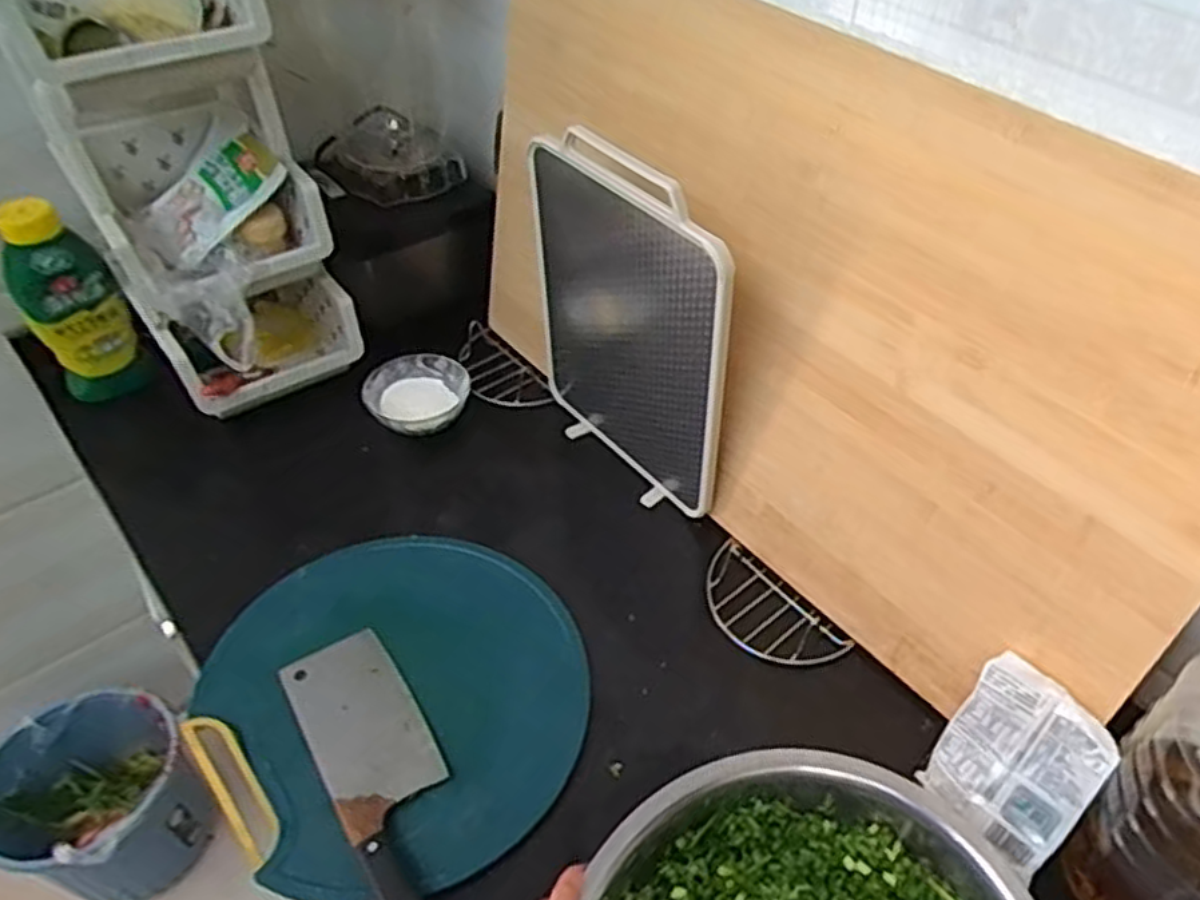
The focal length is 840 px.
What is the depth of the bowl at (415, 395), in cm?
102.6
